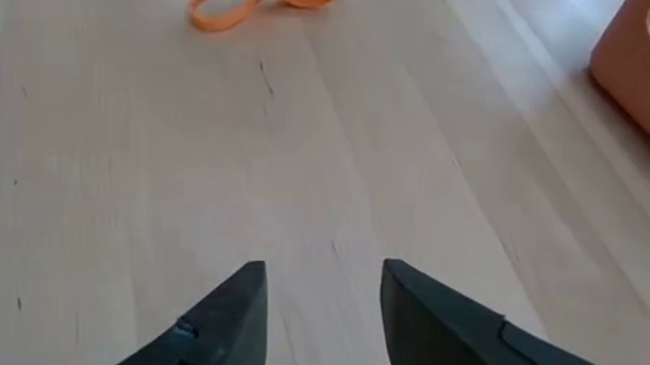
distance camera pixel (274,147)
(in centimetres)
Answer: From the viewpoint of this photo, pixel (274,147) is 20.6 cm away.
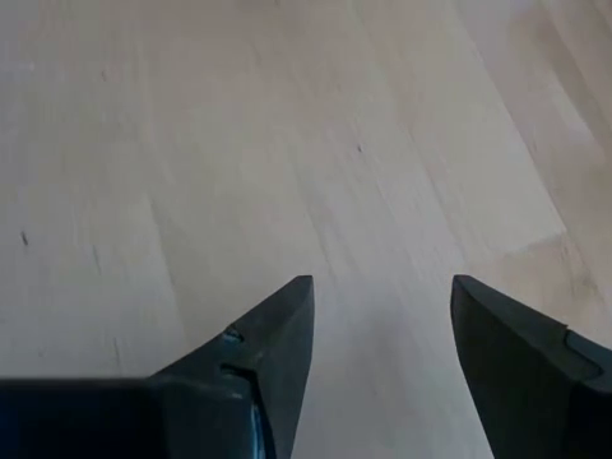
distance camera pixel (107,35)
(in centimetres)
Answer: From the viewpoint of this photo, pixel (107,35) is 15.8 cm away.
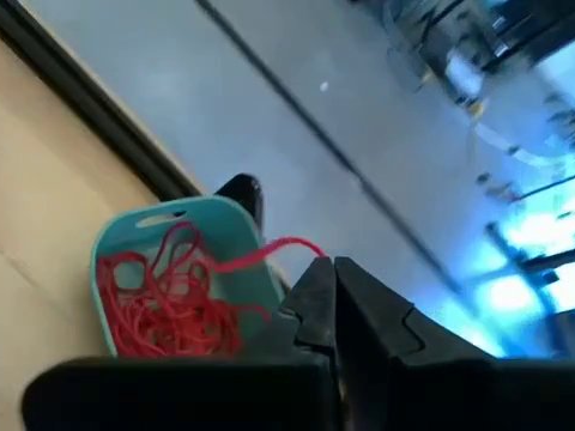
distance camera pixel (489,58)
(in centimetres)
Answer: From the viewpoint of this photo, pixel (489,58) is 294.4 cm away.
